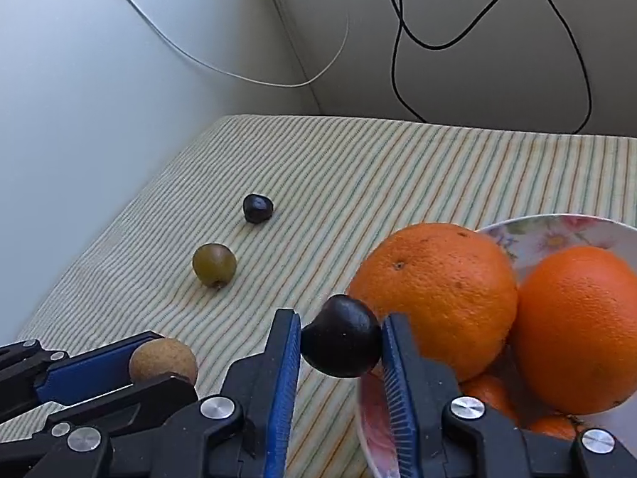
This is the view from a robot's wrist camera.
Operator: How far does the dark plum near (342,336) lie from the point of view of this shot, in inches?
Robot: approx. 4.3 in
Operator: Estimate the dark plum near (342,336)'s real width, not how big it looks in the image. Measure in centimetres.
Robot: approx. 2.1 cm
